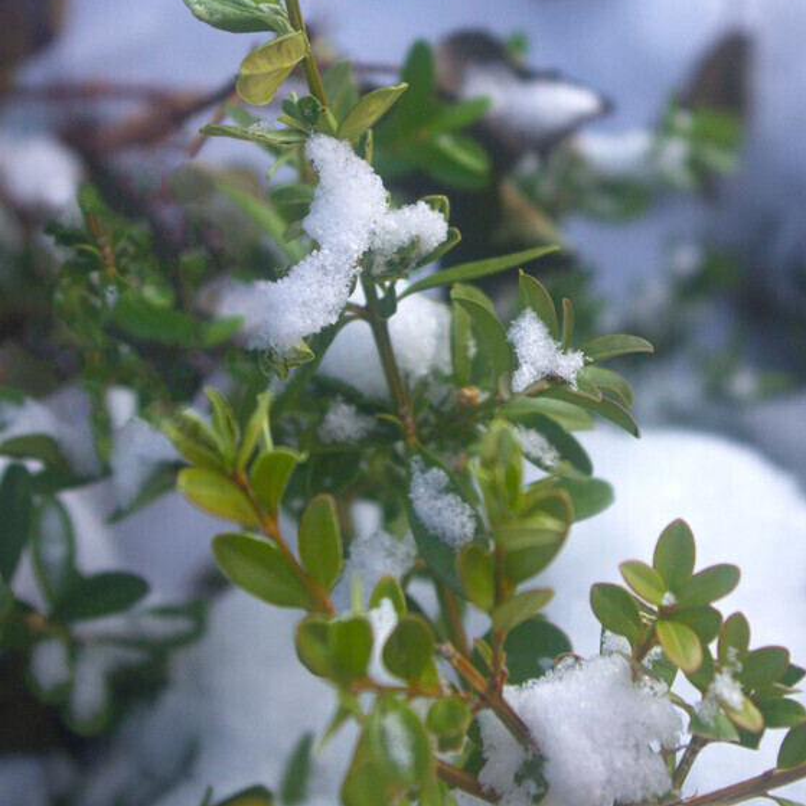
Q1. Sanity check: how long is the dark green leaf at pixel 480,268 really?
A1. 27 mm

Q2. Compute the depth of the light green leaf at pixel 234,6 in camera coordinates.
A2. 178 mm

